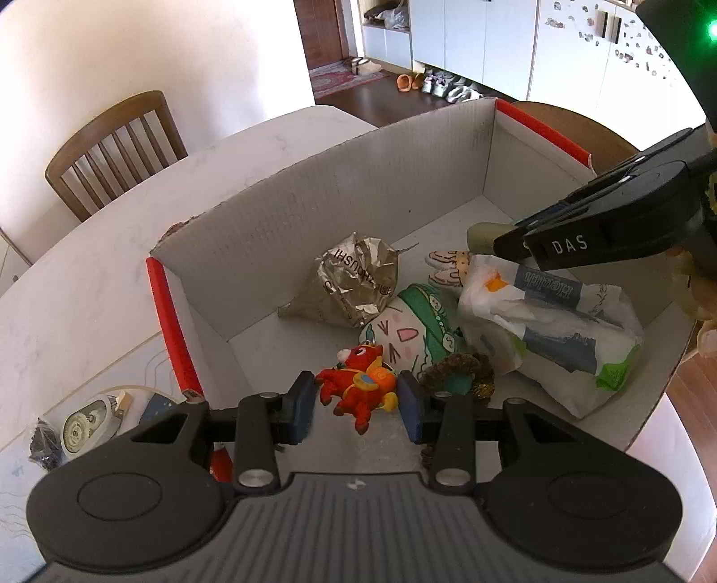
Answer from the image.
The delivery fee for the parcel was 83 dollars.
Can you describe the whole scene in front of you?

I see an open cardboard box with red edges on a light table, holding a crumpled shiny wrapper, a white plastic package and a few other items. A small red and orange figure is between my gripper's fingers. Behind the table are a wooden chair, white cabinets and some shoes on the floor.

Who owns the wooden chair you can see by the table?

I can't tell from the photo.

Could you estimate how far the cardboard box at 341,215 is from the camera? A rough figure will do.

The camera is separated from the cardboard box at 341,215 by 23 cm.

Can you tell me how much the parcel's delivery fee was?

83 dollars.

